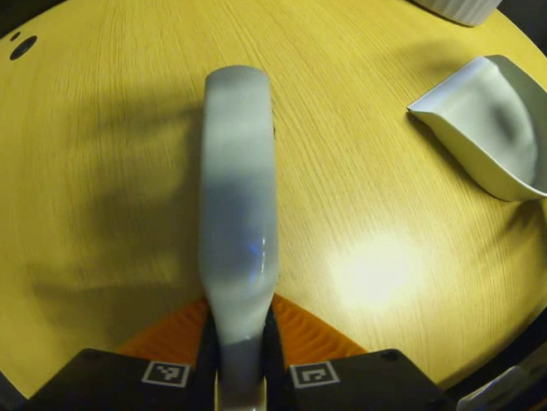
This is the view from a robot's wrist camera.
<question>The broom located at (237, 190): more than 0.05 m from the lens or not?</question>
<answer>yes</answer>
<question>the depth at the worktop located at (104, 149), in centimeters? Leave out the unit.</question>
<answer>14.9</answer>
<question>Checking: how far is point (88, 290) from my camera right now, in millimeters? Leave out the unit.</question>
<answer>131</answer>
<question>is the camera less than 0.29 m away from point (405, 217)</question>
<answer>yes</answer>
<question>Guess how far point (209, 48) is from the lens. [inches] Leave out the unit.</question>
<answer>6.6</answer>
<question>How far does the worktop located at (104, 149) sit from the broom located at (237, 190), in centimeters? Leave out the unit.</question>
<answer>11.3</answer>
